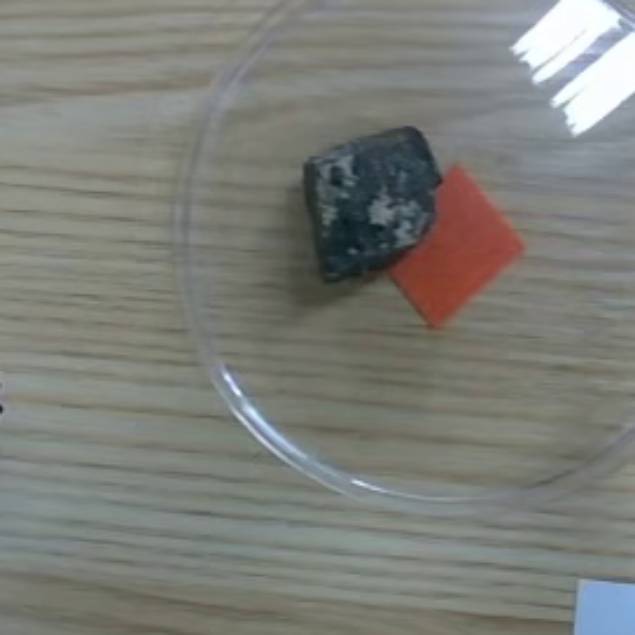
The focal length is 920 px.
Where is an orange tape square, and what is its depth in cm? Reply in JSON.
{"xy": [454, 246], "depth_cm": 15.6}
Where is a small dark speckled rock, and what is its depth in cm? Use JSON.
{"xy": [370, 199], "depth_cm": 13.5}
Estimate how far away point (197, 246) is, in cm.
16.1
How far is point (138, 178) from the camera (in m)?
0.161
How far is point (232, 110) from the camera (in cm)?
15.8
